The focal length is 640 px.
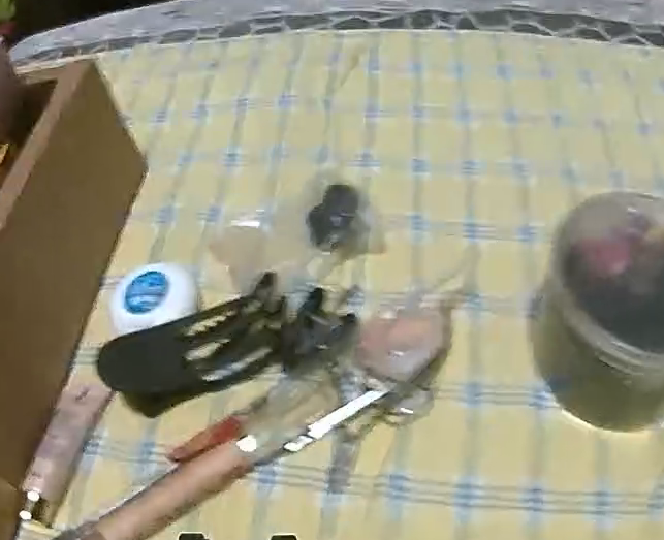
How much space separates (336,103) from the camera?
40.3 cm

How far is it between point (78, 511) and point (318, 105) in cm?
28.0

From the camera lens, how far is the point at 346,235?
326 mm

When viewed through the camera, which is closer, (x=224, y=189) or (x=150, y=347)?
(x=150, y=347)

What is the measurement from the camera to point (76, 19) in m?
1.053

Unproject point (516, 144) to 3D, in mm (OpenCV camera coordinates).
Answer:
(111, -77, 367)

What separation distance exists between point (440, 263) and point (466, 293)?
2.2cm

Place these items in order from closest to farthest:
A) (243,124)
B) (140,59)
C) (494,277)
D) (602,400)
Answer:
(602,400) → (494,277) → (243,124) → (140,59)

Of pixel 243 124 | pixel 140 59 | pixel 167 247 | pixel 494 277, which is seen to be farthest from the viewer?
pixel 140 59

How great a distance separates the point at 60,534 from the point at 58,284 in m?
0.122

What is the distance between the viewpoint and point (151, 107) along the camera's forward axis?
1.406 feet

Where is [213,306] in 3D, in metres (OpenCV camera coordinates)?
(-0.059, 0.018, 0.314)

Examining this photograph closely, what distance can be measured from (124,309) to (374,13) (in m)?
0.313

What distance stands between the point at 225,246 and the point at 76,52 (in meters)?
0.299

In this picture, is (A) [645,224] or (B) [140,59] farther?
(B) [140,59]

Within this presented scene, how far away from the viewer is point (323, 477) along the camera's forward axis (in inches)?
10.12

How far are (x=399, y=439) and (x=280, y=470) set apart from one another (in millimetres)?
53

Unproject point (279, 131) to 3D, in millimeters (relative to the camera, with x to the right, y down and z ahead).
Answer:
(-31, -87, 391)

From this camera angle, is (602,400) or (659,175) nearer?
(602,400)

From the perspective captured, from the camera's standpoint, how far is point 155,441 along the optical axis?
0.899 feet

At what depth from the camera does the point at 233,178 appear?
0.372m

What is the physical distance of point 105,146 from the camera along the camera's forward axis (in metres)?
0.338

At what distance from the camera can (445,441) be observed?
0.262 m
